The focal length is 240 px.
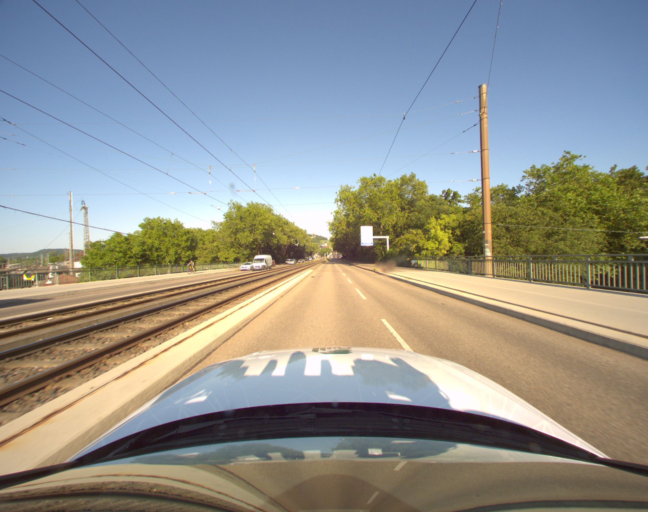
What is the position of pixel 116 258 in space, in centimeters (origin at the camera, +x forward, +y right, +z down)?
(2956, -2589, 52)

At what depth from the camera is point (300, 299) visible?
9091 mm

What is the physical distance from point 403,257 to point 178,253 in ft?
220

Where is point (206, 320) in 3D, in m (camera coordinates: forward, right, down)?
(5.65, -2.84, 1.52)

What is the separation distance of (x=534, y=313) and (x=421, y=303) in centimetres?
300

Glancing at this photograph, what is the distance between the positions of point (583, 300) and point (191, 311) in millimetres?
11048

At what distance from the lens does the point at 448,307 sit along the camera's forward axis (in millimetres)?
7204

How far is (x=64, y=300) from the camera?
1223cm

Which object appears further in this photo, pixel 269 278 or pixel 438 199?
pixel 438 199

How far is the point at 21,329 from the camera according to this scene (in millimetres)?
5732

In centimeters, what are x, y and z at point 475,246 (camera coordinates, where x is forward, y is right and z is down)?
(2459, 1492, -82)

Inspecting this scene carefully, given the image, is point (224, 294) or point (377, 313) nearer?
point (377, 313)

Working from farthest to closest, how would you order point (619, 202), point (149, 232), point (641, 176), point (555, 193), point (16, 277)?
point (149, 232), point (641, 176), point (619, 202), point (555, 193), point (16, 277)

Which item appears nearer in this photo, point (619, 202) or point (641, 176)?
point (619, 202)

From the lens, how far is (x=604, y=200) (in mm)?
20250

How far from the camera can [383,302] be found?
8.26 meters

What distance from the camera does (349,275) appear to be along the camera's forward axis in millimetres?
20773

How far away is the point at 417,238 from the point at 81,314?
26.2 metres

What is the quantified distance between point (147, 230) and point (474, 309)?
274 feet

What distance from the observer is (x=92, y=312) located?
759cm

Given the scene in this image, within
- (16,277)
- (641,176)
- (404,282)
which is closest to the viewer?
(404,282)

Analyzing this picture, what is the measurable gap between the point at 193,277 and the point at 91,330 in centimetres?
2560

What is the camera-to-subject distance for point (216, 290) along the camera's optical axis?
11869 mm
